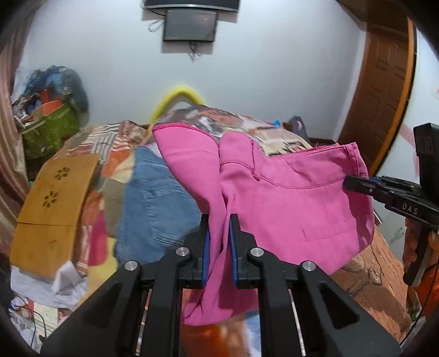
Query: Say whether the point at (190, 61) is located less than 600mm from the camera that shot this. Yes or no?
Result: No
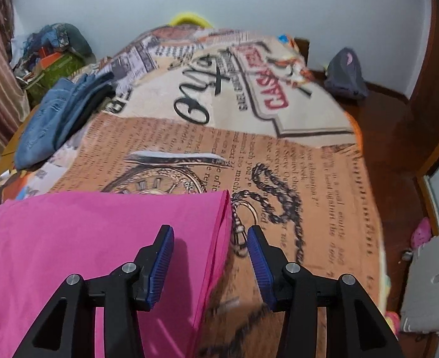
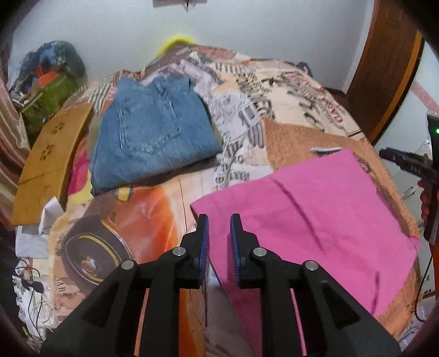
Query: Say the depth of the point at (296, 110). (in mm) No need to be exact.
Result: 335
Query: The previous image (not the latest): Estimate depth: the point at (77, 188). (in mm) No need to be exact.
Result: 196
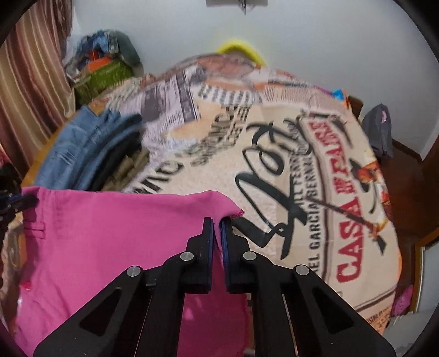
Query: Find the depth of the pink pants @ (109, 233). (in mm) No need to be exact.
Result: 128
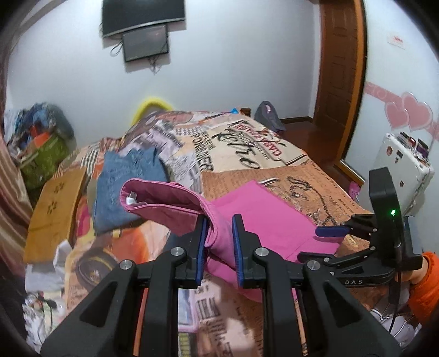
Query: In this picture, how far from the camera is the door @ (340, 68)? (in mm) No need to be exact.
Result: 1316
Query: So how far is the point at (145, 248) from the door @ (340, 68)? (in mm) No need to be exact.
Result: 2378
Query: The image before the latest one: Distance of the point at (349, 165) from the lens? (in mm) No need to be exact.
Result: 183
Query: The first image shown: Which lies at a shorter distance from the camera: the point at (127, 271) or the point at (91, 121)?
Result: point at (127, 271)
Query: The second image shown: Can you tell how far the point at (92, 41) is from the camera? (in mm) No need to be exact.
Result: 1077
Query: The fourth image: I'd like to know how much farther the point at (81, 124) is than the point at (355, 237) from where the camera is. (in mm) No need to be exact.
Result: 146
